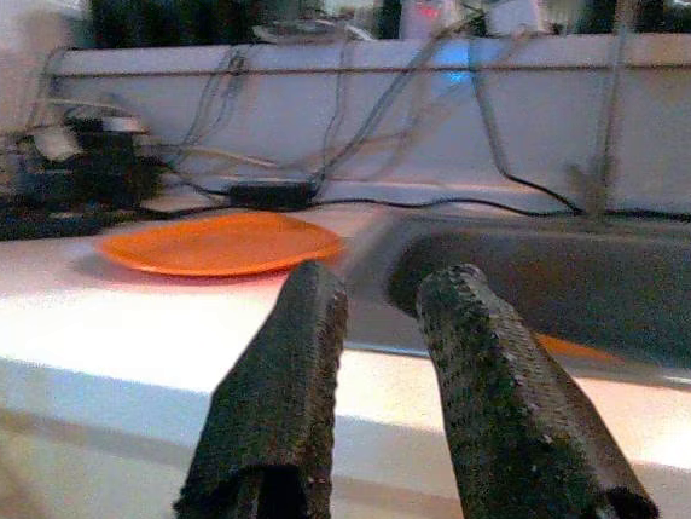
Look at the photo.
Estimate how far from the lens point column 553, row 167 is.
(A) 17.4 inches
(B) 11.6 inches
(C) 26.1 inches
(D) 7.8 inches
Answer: C
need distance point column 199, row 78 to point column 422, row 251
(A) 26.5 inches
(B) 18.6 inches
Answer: B
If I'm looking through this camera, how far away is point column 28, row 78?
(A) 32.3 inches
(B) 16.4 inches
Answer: A
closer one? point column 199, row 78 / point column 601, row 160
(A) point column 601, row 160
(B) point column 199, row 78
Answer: A
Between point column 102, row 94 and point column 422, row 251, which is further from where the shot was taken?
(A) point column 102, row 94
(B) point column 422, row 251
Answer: A
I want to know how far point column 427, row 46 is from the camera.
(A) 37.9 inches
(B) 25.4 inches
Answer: B
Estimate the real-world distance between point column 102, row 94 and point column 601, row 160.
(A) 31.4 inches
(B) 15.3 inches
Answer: A
